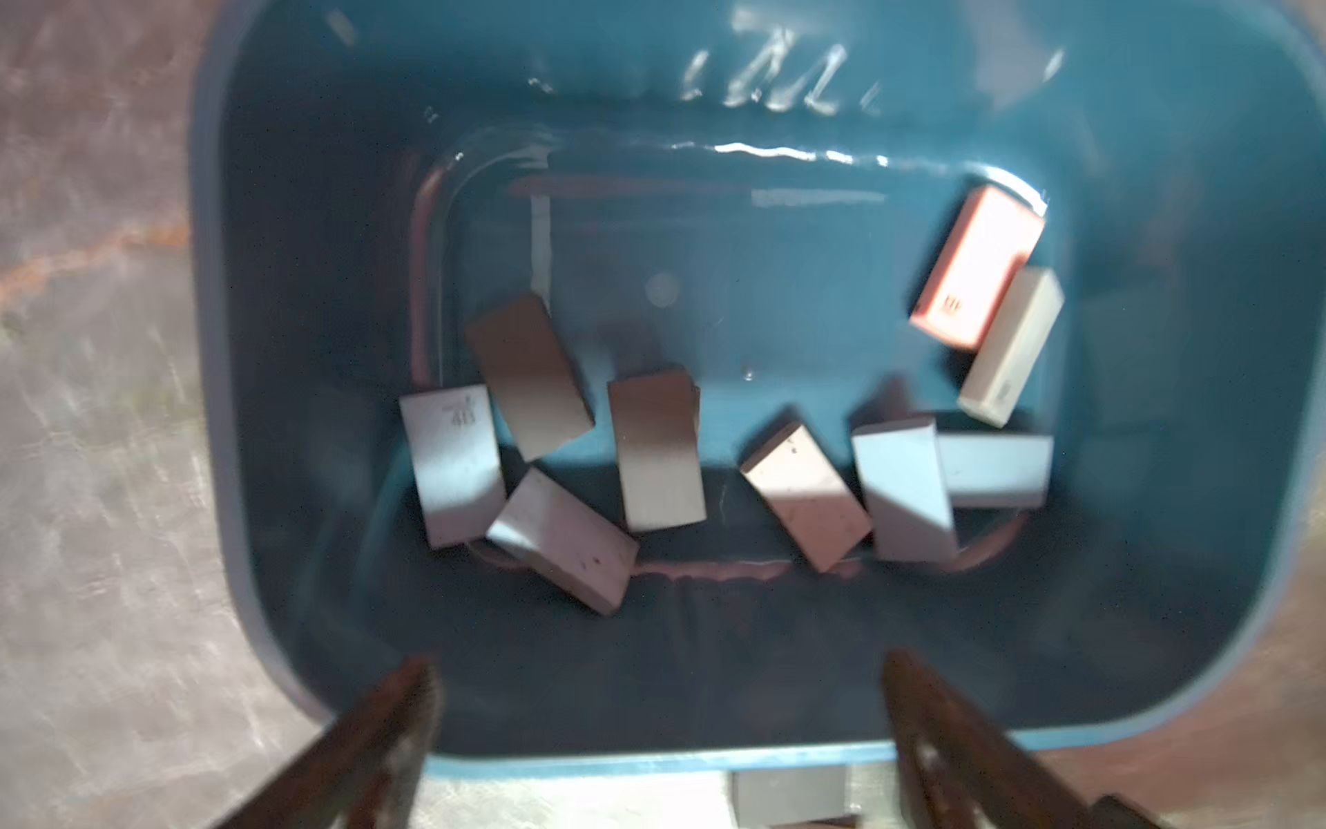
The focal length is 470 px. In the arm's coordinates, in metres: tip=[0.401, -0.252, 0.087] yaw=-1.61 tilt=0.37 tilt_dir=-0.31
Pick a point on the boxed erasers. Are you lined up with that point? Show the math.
Boxed erasers: at (657, 454)
Going straight down, the gripper lands at: (639, 551)
Gap right in the picture: about 0.005 m
Gap up in the picture: about 0.033 m
Picture right, in the arm's axes = (cos(yaw), sin(yaw)) = (cos(-1.61), sin(-1.61)) = (-0.039, -0.999)
Picture up, in the arm's axes = (-sin(yaw), cos(yaw)) = (0.999, -0.039)
Move = gap right * picture right + gap up * picture up = 0.005 * (-0.039, -0.999) + 0.033 * (0.999, -0.039) = (0.033, -0.006) m
New position = tip + move = (0.401, -0.252) + (0.033, -0.006) = (0.434, -0.258) m
Distance to move = sqrt(0.033^2 + (-0.006)^2) = 0.034 m
Lined up (within 0.02 m)? 0.034 >= 0.02, so no
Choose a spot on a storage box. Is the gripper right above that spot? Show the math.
Storage box: at (215, 402)
Going straight down, the gripper lands at: (639, 551)
Gap right in the picture: about -0.083 m
Gap up in the picture: about 0.053 m
Picture right, in the arm's axes = (cos(yaw), sin(yaw)) = (cos(-1.61), sin(-1.61)) = (-0.039, -0.999)
Picture up, in the arm's axes = (-sin(yaw), cos(yaw)) = (0.999, -0.039)
Move = gap right * picture right + gap up * picture up = -0.083 * (-0.039, -0.999) + 0.053 * (0.999, -0.039) = (0.056, 0.081) m
New position = tip + move = (0.401, -0.252) + (0.056, 0.081) = (0.457, -0.171) m
Distance to move = sqrt(0.056^2 + 0.081^2) = 0.098 m
Lined up (within 0.02 m)? 0.098 >= 0.02, so no
